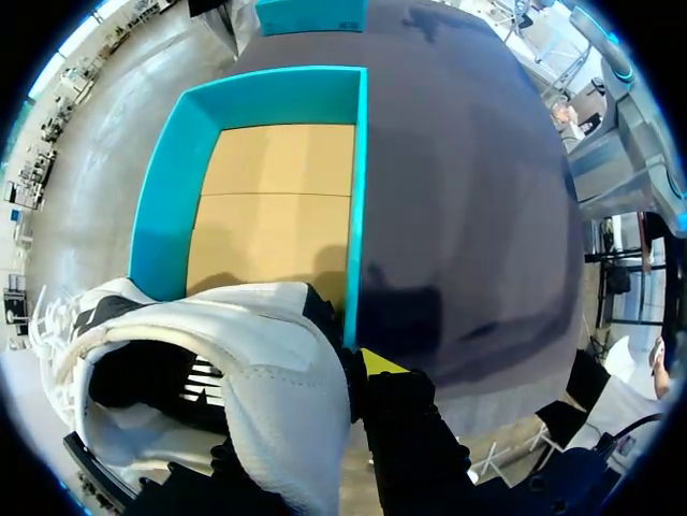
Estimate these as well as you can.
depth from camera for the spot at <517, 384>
32.7cm or so.
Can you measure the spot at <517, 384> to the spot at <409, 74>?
Around 73.5cm, point to point.
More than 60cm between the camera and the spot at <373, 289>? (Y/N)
N
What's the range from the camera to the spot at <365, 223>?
The depth is 34.8cm.
